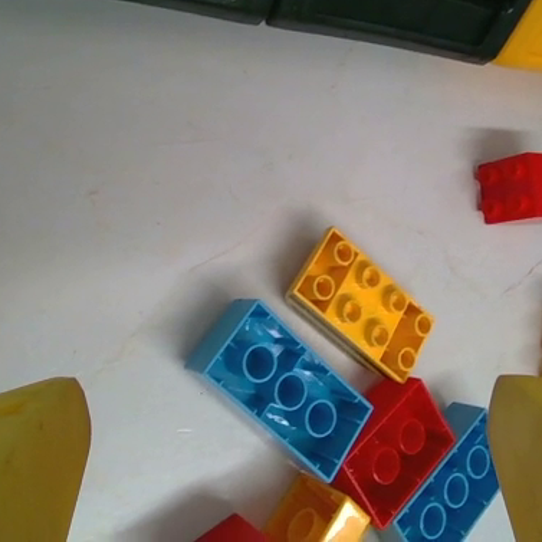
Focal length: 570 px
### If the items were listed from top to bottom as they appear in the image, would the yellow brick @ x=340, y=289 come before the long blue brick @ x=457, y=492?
Yes.

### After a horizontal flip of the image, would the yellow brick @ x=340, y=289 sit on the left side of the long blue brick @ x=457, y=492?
No.

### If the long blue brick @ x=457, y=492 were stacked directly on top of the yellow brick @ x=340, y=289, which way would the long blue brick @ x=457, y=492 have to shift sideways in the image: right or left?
Left.

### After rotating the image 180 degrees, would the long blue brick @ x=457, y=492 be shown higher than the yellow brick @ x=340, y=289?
Yes.

